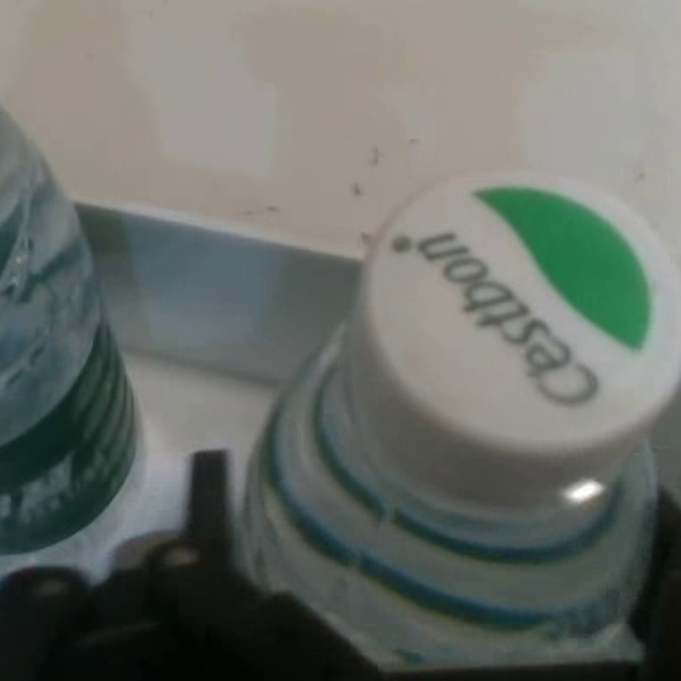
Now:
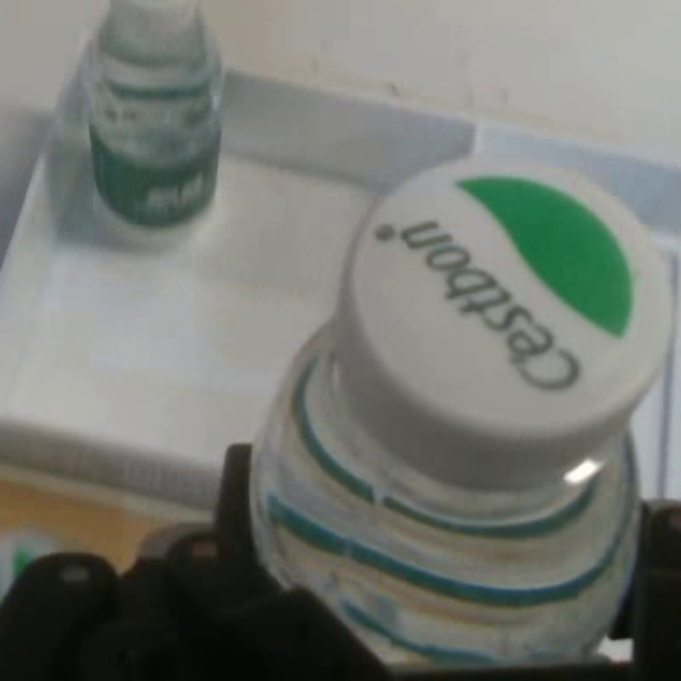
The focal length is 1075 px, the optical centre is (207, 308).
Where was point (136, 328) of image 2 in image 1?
out of view
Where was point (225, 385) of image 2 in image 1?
out of view
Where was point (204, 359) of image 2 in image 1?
out of view
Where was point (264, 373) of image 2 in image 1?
out of view
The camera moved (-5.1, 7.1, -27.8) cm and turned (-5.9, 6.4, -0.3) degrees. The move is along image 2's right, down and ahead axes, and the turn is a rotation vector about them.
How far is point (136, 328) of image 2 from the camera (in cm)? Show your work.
Match in image 1: out of view, so can't triangulate
Depth by eye ≈ 54.3 cm
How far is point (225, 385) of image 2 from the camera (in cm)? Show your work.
Match in image 1: out of view, so can't triangulate
Depth by eye ≈ 53.4 cm
